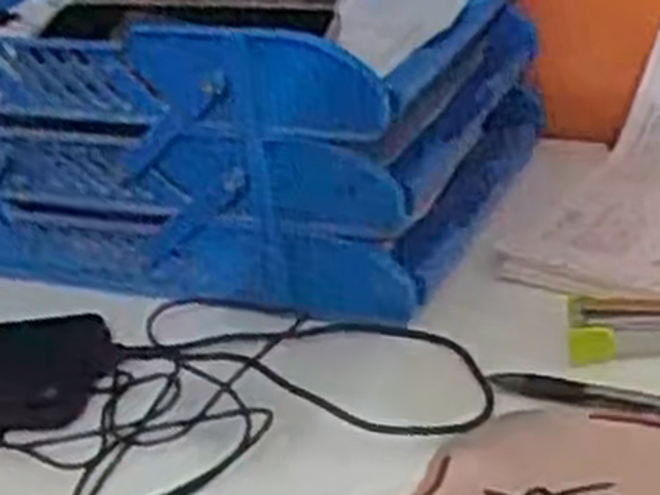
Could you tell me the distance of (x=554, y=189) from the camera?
74.2 cm

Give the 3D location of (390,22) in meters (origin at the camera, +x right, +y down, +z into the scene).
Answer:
(0.041, -0.156, 0.844)

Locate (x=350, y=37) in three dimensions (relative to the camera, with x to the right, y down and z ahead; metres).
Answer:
(0.012, -0.126, 0.733)

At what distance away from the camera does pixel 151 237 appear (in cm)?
68.4

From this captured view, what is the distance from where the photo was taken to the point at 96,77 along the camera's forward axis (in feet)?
2.13

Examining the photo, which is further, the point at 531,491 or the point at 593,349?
the point at 593,349

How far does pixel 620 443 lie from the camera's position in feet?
1.71

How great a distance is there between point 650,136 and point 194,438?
373 millimetres

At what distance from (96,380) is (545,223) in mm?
268

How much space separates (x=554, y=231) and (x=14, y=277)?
1.044ft

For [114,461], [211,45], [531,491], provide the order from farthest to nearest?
1. [211,45]
2. [114,461]
3. [531,491]

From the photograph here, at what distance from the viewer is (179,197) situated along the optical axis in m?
0.66

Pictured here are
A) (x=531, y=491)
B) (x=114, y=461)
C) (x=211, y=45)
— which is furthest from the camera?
(x=211, y=45)

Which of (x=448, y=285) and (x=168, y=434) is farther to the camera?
(x=448, y=285)

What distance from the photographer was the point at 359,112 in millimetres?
586

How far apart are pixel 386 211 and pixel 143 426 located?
0.519 feet

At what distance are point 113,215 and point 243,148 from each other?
10.7cm

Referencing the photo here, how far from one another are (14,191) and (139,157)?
0.09 m

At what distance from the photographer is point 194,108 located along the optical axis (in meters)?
0.62

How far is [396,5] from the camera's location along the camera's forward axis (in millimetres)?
829

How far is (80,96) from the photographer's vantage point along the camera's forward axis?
0.66m

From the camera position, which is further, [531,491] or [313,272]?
[313,272]

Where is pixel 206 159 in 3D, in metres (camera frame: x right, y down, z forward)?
(-0.064, -0.046, 0.636)
